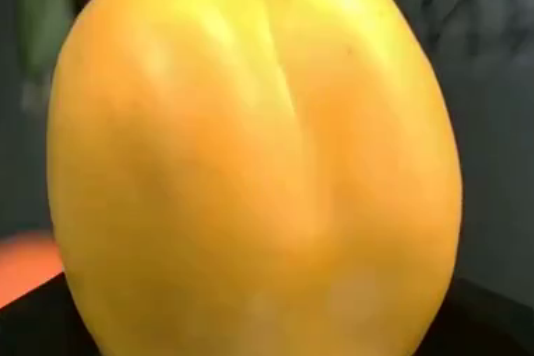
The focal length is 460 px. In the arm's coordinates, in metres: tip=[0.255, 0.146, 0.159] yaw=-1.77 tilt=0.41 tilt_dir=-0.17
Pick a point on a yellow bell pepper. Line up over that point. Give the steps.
Yellow bell pepper: pixel (252, 175)
Going straight down, the gripper lands at: (260, 281)
Error right in the picture ≈ -0.005 m
Error up in the picture ≈ 0.020 m
Picture right, in the arm's axes = (cos(yaw), sin(yaw)) = (cos(-1.77), sin(-1.77)) = (-0.198, -0.980)
Picture up, in the arm's axes = (-sin(yaw), cos(yaw)) = (0.980, -0.198)
Move = error right × picture right + error up × picture up = -0.005 × (-0.198, -0.980) + 0.020 × (0.980, -0.198) = (0.021, 0.001) m
Goal = tip + move = (0.255, 0.146) + (0.021, 0.001) = (0.276, 0.147) m
Length of the move = √(0.021² + 0.001²) = 0.021 m
Lined up before moving (within 0.02 m)? 0.021 ≥ 0.02, so no
